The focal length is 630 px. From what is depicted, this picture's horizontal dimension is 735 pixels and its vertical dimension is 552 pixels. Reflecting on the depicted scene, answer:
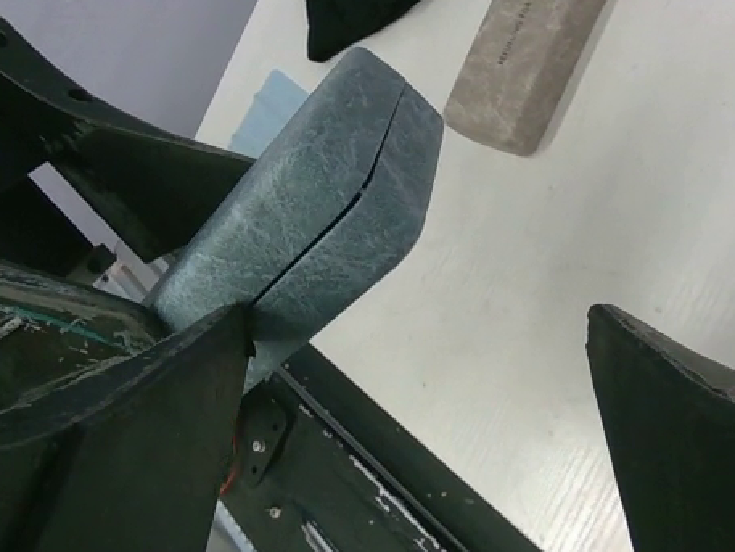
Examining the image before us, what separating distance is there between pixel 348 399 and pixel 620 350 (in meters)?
0.374

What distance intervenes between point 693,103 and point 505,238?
0.141 m

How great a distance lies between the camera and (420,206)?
132mm

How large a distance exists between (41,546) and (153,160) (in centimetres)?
16.2

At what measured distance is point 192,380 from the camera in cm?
11.6

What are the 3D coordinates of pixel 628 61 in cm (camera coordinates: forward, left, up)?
(37.4, -16.4, 13.4)

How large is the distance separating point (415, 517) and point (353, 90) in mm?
350

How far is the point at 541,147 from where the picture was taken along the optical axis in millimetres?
406

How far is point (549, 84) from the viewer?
1.276 feet

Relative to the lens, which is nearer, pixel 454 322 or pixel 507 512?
pixel 507 512

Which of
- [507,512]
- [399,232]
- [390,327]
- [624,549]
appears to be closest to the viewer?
[399,232]

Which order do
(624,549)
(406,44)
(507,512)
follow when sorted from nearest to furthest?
(624,549), (507,512), (406,44)

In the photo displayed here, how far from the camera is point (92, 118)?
8.42 inches

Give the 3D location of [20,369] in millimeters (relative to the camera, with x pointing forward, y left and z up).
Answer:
(174, 91, -24)

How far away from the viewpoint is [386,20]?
530 mm

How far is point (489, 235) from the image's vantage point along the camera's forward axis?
0.421 m

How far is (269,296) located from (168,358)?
0.037 metres

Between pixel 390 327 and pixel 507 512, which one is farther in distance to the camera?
pixel 390 327

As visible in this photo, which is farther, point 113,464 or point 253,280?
point 253,280

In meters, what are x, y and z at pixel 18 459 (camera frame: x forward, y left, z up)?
(0.069, 0.036, -0.019)

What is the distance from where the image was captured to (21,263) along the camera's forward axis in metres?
0.233

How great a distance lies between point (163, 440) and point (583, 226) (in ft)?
1.053

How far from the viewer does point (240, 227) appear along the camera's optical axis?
0.452ft
